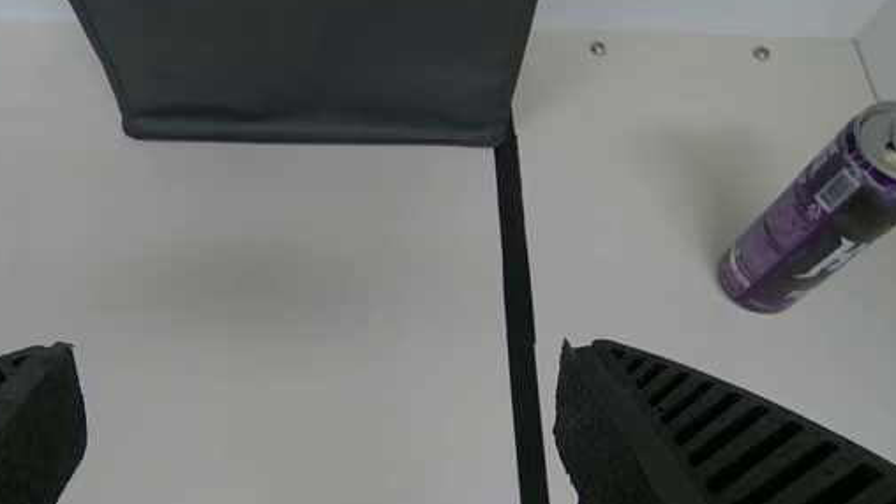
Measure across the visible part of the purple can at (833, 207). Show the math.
Physical size: about 5.6 cm
Opposite edges: (803, 169), (864, 247)
Size in pixels = sqrt((864 - 803)^2 + (247 - 169)^2) = 99 px
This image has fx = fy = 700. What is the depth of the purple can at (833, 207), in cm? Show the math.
Distance = focal length * physical size / size in pixels = 700 * 5.6 / 99 = 39.6 cm
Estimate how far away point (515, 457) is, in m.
0.44
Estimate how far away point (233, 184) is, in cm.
52.3
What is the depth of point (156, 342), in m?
0.47
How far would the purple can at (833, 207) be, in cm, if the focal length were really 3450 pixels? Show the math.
Distance = focal length * physical size / size in pixels = 3450 * 5.6 / 99 = 195.2 cm
